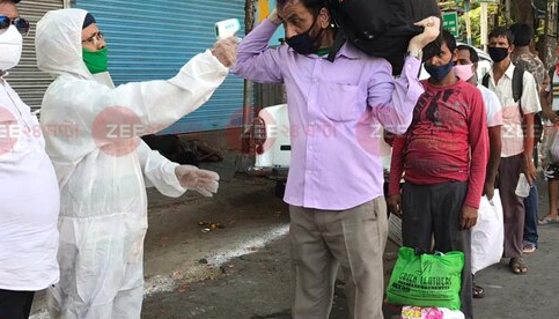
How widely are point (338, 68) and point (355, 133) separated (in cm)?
29

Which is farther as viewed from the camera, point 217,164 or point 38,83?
point 217,164

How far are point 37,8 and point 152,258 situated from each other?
13.3 feet

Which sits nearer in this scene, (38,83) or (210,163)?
(38,83)

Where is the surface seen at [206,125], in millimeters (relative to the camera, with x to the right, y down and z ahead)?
(-1192, -562, 10981)

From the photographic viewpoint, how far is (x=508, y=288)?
4961 mm

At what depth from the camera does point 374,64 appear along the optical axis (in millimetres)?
2803

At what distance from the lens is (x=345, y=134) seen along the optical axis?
2817 mm

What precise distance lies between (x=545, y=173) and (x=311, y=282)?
15.9ft

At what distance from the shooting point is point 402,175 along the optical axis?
13.8ft

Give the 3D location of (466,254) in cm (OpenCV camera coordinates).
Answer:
(110, 56, 389)

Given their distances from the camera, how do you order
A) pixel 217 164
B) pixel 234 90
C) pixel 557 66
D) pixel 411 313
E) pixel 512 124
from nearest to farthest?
1. pixel 411 313
2. pixel 512 124
3. pixel 557 66
4. pixel 217 164
5. pixel 234 90

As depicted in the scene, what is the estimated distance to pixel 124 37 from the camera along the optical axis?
9579 mm

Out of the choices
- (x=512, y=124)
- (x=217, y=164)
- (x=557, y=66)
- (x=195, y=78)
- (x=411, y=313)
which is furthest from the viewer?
(x=217, y=164)

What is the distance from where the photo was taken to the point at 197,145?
9925 mm

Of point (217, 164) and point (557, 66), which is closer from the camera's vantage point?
point (557, 66)

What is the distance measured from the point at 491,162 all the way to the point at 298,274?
5.81 ft

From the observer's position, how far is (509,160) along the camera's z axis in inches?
208

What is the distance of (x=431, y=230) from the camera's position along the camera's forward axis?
389 centimetres

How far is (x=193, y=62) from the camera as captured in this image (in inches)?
90.0

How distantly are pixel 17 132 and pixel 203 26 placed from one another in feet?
29.0

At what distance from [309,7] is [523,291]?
3122mm

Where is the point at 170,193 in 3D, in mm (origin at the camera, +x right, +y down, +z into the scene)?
(-480, 150, 2985)
